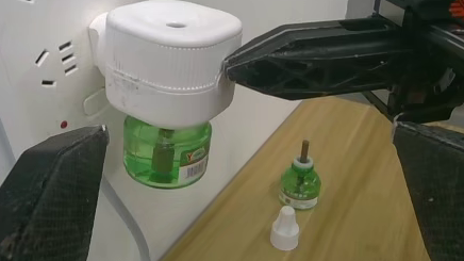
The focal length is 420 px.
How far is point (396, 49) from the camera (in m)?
0.168
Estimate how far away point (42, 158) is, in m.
0.076
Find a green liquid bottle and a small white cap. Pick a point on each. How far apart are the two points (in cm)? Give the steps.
Green liquid bottle: at (167, 151), depth ≈ 19.0 cm
Small white cap: at (284, 229), depth ≈ 39.8 cm
Gap across the image ≈ 13.0 cm
Depth gap = 39.8 - 19.0 = 20.8 cm
Distance = sqrt(gap across the image^2 + depth gap^2) = sqrt(13.0^2 + 20.8^2) = 24.5 cm
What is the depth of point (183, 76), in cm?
16.9
